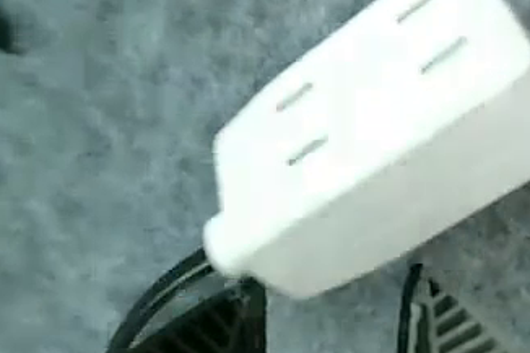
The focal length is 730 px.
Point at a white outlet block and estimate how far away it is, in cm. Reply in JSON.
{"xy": [384, 187], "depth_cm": 9.8}
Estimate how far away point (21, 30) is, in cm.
12.0
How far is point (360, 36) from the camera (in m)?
0.104
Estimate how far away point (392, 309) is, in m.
0.135
